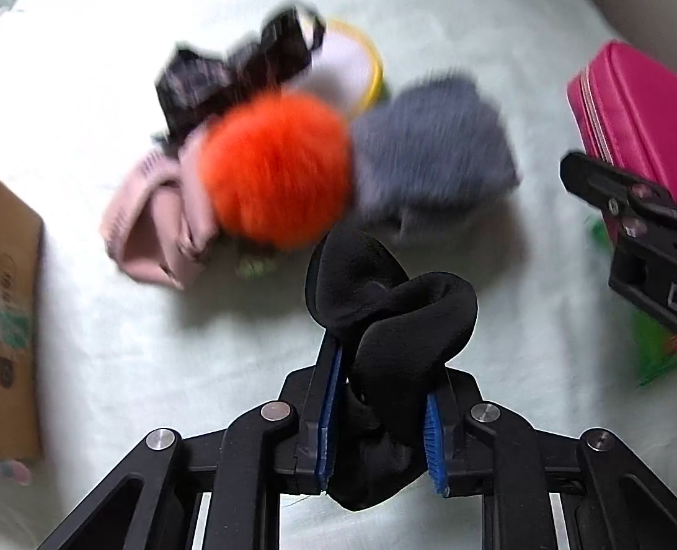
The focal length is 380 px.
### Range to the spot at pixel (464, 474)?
6.1 centimetres

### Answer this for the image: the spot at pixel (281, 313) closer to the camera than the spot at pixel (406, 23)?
yes

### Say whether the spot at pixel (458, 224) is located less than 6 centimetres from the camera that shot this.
no

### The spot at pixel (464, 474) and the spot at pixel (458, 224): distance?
10.7 centimetres

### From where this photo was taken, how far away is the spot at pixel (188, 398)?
16.1 centimetres

